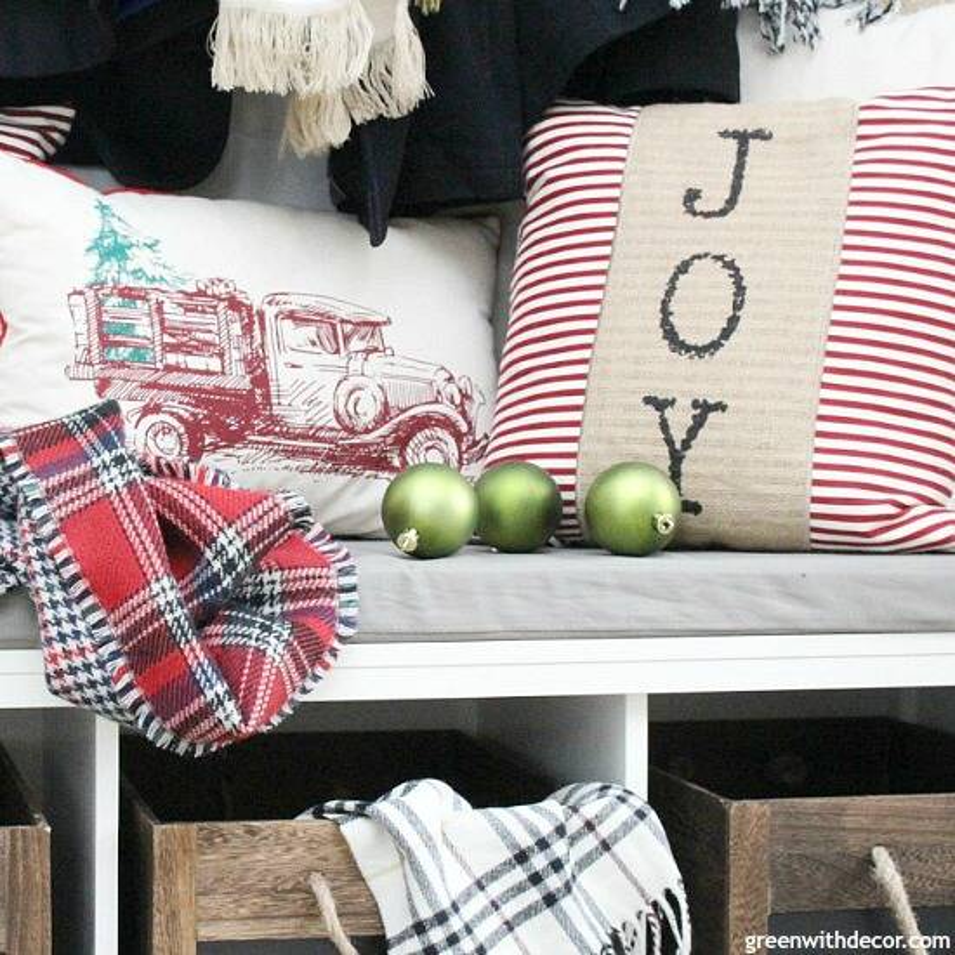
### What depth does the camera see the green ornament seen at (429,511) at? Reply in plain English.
By my estimate, the green ornament seen at (429,511) is 2.1m from the camera.

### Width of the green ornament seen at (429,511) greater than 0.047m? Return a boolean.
True

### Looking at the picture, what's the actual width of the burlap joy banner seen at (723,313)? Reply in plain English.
The burlap joy banner seen at (723,313) is approximately 0.2m in width.

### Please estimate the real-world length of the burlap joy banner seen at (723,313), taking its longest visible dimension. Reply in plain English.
The real-world length of the burlap joy banner seen at (723,313) comes to approximately 0.4m.

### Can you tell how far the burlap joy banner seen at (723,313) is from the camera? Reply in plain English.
From where the picture was taken, the burlap joy banner seen at (723,313) is about 2.2m away.

